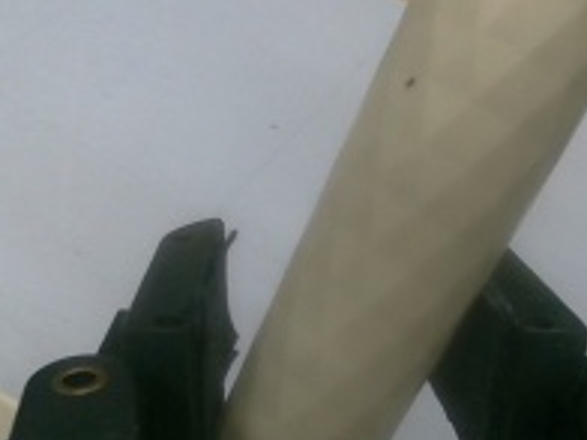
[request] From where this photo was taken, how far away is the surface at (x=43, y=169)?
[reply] Estimated at 9.0 inches.
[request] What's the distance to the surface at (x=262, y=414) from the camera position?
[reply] 3.3 inches.
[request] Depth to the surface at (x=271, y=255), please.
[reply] It's about 8.4 inches away.
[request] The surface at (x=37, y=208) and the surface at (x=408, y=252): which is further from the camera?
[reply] The surface at (x=37, y=208) is the more distant one.
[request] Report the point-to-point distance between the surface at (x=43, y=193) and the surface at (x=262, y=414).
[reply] Around 6.4 inches.
